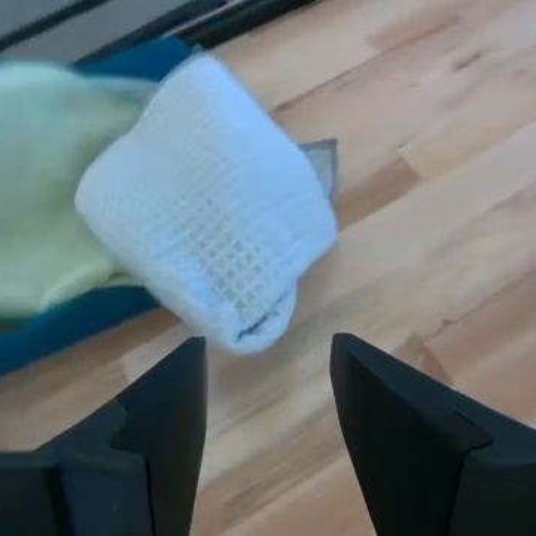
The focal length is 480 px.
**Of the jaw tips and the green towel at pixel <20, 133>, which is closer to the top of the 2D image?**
the green towel at pixel <20, 133>

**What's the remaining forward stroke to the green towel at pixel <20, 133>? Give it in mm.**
233 millimeters

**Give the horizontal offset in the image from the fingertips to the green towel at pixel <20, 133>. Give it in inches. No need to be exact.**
6 inches to the left

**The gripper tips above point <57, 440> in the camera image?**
yes

